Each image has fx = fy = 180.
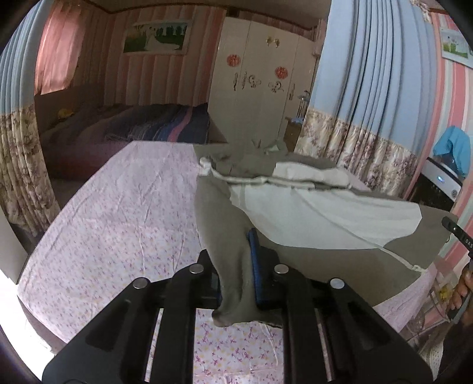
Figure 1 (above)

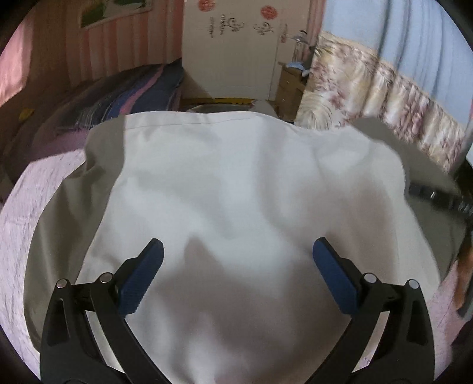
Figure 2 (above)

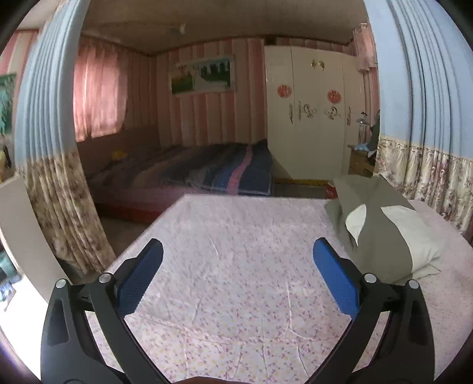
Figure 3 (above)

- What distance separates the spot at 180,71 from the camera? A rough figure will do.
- 285 cm
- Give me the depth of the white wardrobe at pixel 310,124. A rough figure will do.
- 237 cm
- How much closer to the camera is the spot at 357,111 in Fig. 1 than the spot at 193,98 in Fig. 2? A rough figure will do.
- 143 cm
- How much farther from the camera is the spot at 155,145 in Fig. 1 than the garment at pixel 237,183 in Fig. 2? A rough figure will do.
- 45 cm
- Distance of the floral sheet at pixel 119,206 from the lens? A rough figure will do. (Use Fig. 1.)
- 33 cm
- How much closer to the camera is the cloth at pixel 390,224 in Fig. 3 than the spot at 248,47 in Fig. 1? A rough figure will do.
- 184 cm
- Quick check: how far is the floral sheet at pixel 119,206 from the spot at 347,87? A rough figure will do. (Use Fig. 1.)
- 97 cm
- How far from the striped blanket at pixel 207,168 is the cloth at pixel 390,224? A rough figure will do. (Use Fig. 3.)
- 159 cm
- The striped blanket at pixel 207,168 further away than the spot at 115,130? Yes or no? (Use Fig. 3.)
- No
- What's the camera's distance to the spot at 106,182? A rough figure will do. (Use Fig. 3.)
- 161 cm
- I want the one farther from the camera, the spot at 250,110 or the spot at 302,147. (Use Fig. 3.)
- The spot at 250,110
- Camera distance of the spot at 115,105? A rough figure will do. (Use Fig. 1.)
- 249 cm
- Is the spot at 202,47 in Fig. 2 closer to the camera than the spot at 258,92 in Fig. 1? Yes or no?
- Yes
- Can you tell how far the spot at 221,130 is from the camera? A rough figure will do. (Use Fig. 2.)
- 23 cm
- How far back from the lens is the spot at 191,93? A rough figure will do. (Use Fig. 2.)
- 210 cm
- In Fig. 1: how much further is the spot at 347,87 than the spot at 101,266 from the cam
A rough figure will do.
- 43 cm
